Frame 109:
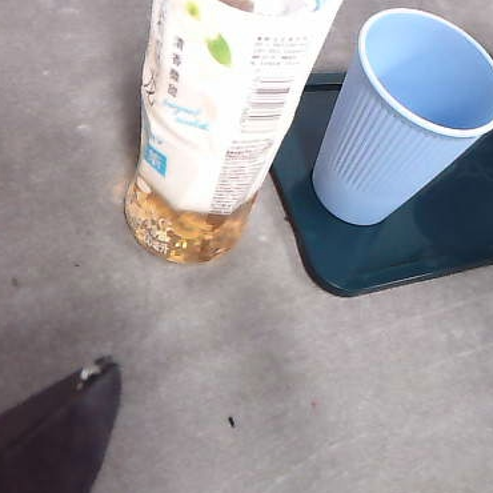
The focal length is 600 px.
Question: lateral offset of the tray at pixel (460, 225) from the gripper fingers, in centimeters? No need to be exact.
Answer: 9 centimetres right.

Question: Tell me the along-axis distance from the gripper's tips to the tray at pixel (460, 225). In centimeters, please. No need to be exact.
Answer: 29 centimetres.

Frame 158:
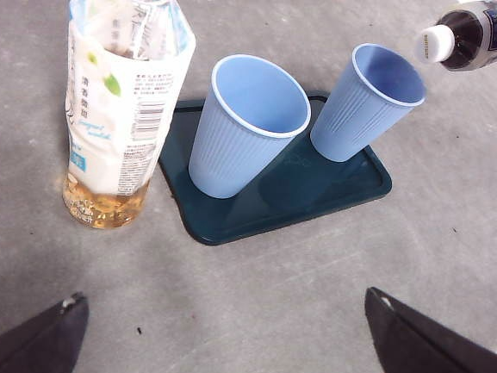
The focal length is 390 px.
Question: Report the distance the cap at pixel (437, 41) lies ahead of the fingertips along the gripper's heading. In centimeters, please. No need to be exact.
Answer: 32 centimetres.

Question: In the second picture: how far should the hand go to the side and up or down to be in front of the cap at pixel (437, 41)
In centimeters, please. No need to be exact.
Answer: 21 centimetres right, 9 centimetres up.

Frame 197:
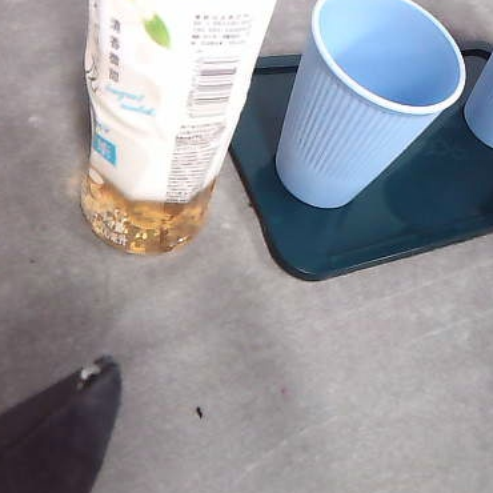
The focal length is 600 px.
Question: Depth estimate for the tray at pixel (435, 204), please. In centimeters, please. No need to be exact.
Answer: 42 centimetres.

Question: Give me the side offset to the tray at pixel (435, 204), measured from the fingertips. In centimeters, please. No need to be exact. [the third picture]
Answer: 7 centimetres right.

